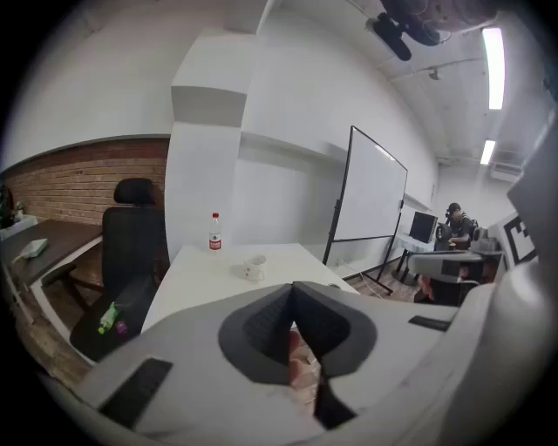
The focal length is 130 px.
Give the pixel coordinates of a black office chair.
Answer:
(131, 253)

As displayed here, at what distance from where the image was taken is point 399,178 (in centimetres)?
120.7

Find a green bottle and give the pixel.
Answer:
(109, 316)

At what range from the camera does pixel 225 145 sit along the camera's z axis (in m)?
0.629

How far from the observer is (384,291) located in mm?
1548

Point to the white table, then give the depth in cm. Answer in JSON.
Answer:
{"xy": [204, 283], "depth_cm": 42.6}

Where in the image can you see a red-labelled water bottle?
(215, 233)

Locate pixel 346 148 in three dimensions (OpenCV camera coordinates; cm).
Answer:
(54.0, -62.3, 98.5)

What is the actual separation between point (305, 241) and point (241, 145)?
0.973 metres

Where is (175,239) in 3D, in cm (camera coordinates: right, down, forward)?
(-63.3, 10.8, 64.1)

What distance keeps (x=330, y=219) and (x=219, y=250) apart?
1.061 m

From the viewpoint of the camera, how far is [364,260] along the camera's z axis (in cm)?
185.2

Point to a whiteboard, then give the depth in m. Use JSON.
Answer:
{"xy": [370, 196], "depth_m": 1.020}

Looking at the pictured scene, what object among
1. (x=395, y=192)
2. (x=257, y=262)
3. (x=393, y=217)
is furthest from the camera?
(x=393, y=217)

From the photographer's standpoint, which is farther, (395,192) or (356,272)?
(356,272)

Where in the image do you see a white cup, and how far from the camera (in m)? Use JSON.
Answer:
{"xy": [254, 267], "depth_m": 0.479}

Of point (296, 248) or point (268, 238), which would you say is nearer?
point (296, 248)

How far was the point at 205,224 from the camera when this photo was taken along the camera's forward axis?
694mm

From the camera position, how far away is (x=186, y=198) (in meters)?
0.619

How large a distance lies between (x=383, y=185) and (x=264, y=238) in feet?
3.997

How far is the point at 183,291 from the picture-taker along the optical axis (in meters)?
0.360

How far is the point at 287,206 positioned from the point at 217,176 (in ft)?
1.891

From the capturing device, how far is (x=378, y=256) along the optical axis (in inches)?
81.11
